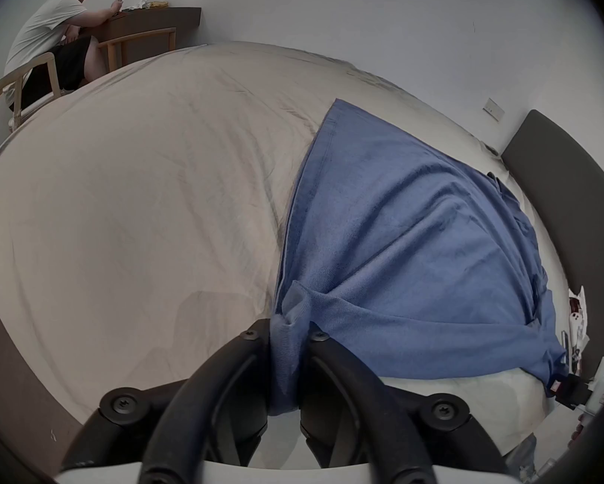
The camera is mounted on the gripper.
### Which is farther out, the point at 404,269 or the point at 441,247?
The point at 441,247.

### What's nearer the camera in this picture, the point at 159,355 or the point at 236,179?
The point at 159,355.

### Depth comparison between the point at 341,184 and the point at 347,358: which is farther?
The point at 341,184.

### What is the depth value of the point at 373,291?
Approx. 156 mm.

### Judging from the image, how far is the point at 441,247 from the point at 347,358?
Approx. 198 mm.

